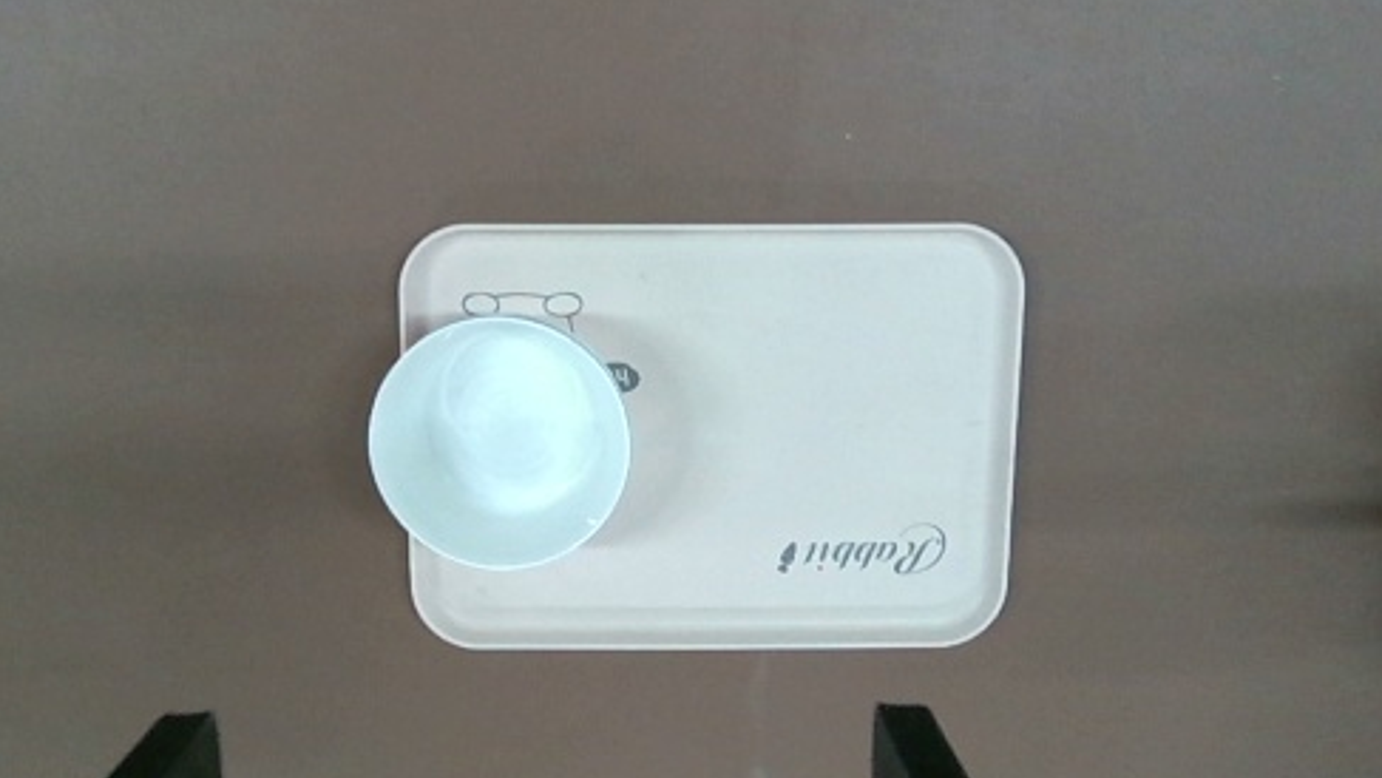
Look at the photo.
What width must the gripper clear to close on the white bowl @ (503,444)? (Unit: meters) Return JSON.
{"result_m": 0.118}
Quick check: how far is the cream tray @ (841,475) from the white bowl @ (503,444)? (Unit: meters) Return JSON.
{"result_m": 0.172}
